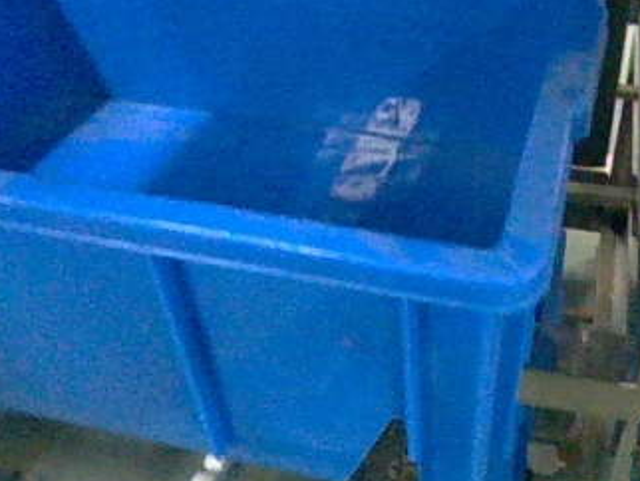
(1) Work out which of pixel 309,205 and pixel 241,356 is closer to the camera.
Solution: Pretty sure it's pixel 241,356.
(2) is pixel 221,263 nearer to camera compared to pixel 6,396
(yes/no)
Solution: Yes.
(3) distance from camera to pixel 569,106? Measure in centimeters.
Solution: 33.4cm, roughly.
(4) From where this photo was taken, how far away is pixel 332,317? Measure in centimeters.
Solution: Around 30.0cm.
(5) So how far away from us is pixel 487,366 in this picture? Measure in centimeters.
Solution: It's about 29.8cm away.
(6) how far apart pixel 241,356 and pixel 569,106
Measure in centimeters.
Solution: It comes to 17.6cm.
